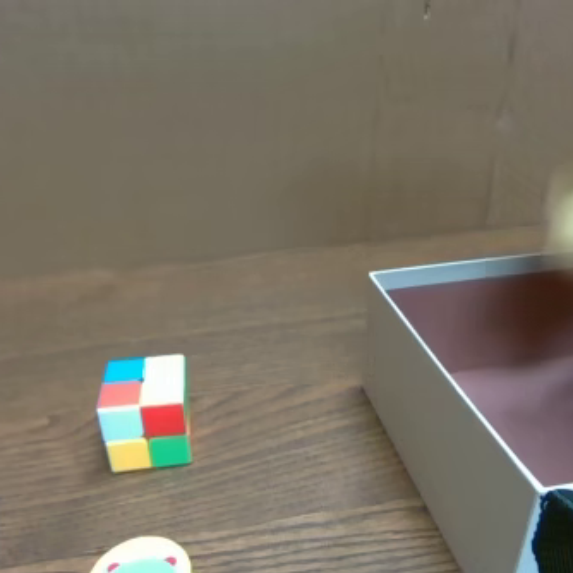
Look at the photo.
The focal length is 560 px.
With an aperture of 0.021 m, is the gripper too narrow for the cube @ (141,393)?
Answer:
yes
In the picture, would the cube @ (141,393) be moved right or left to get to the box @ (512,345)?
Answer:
right
